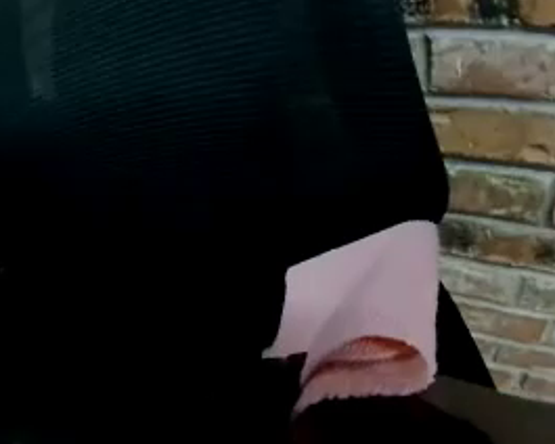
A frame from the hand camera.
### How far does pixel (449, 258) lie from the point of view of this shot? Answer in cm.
around 32.8 centimetres

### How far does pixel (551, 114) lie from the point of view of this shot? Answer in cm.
around 19.4 centimetres

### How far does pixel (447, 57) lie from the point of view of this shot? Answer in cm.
around 22.0 centimetres

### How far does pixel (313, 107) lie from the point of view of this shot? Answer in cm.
around 15.4 centimetres

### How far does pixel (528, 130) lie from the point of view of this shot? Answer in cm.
around 21.2 centimetres

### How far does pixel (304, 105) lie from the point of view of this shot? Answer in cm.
around 15.5 centimetres

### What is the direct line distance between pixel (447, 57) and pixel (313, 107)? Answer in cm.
around 15.9 centimetres

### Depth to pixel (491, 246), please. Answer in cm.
around 28.9 centimetres

